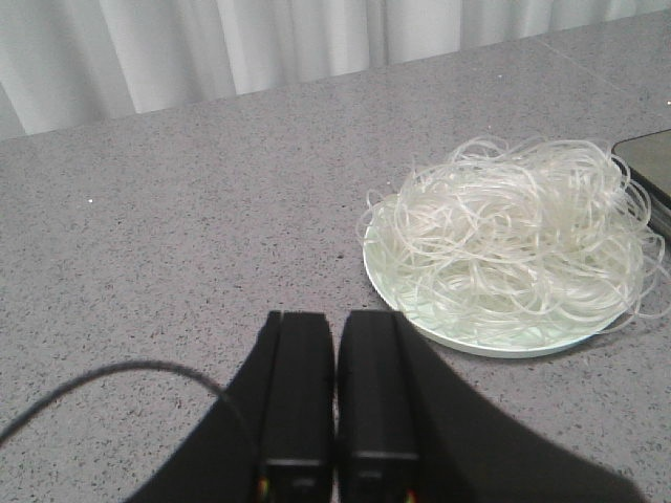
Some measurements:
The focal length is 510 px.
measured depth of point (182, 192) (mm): 504
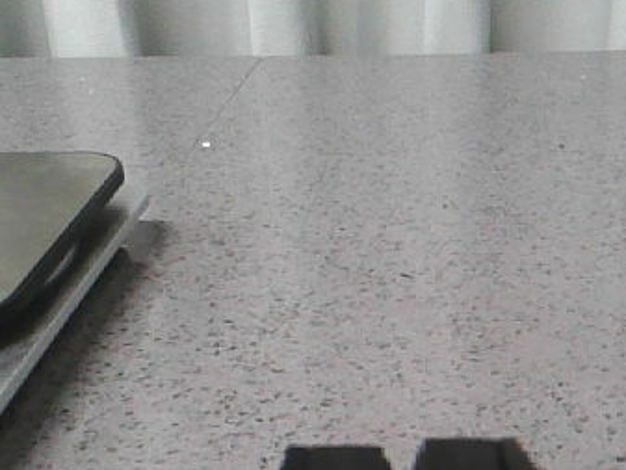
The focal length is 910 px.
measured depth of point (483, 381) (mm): 285
